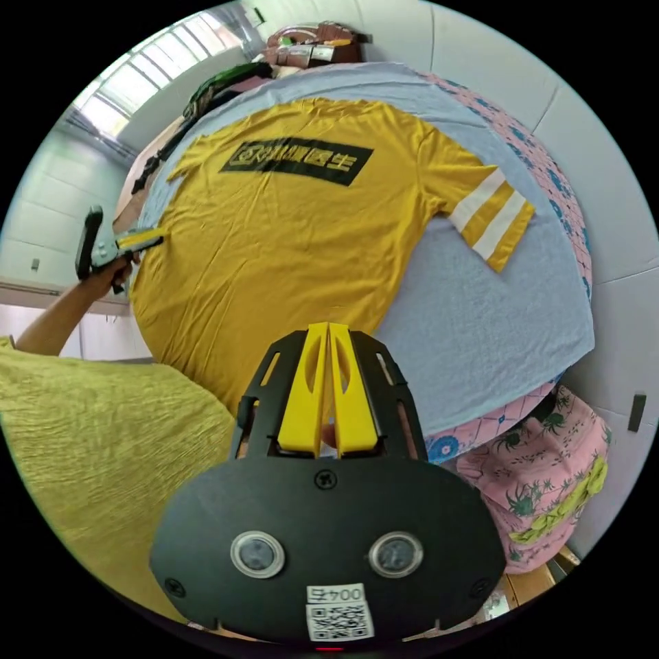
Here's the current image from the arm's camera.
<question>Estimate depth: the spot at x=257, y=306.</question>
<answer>The z-distance from the camera to the spot at x=257, y=306 is 279 millimetres.</answer>
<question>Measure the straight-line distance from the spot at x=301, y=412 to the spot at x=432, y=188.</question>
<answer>The straight-line distance between the spot at x=301, y=412 and the spot at x=432, y=188 is 358 millimetres.</answer>
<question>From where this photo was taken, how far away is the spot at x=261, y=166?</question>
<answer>The estimated depth of the spot at x=261, y=166 from the camera is 291 millimetres.</answer>
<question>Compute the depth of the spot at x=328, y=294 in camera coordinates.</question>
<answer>Relative to the camera, the spot at x=328, y=294 sits at a depth of 261 millimetres.</answer>
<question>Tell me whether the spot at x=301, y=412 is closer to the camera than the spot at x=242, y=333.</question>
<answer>Yes</answer>
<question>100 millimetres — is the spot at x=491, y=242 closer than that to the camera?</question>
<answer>No</answer>
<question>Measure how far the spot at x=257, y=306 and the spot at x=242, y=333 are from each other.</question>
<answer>Measured in 3D, the distance from the spot at x=257, y=306 to the spot at x=242, y=333 is 49 millimetres.</answer>
